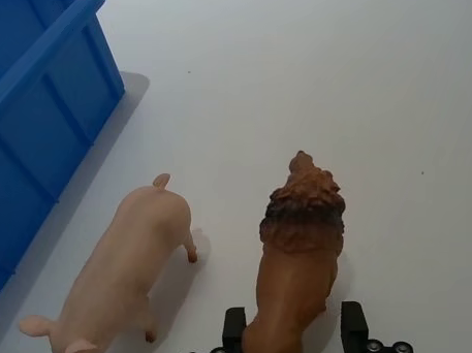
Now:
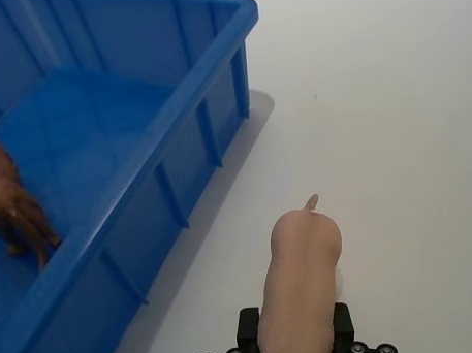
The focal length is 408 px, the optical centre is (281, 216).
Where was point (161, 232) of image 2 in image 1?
[23, 206]
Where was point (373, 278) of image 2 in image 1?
[230, 226]
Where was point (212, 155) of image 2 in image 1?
[79, 132]
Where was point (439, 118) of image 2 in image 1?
[302, 80]
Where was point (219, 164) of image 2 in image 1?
[90, 143]
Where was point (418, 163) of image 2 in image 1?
[280, 122]
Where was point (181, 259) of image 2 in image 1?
[52, 231]
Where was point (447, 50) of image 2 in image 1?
[314, 18]
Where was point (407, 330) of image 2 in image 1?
[257, 266]
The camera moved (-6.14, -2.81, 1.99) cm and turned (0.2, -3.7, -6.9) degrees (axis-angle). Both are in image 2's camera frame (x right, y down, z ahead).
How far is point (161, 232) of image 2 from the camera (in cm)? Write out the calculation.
Same point in image 1: (23, 206)
Lens distortion: small
Without the rotation = (23, 206) rotated by (-0.2, 3.7, 6.9) degrees = (61, 180)
Shift in x = 61 - 161 = -100 px
Pixels from centre = 61 - 281 = -220 px
Depth = (focal length × move right - pixels from centre × move ahead) / shift = (408 × (-6.14) - (-220) × 1.99) / (-100) = (-2505.12 - (-437.8)) / (-100) = -2067.32 / (-100) = 20.7 cm
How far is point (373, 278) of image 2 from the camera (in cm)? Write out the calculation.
Same point in image 1: (230, 226)
Lens distortion: small
Without the rotation = (230, 226) rotated by (-0.2, 3.7, 6.9) degrees = (256, 223)
Shift in x = 256 - 373 = -117 px
Pixels from centre = 256 - 281 = -25 px
Depth = (focal length × move right - pixels from centre × move ahead) / shift = (408 × (-6.14) - (-25) × 1.99) / (-117) = (-2505.12 - (-49.75)) / (-117) = -2455.37 / (-117) = 21.0 cm
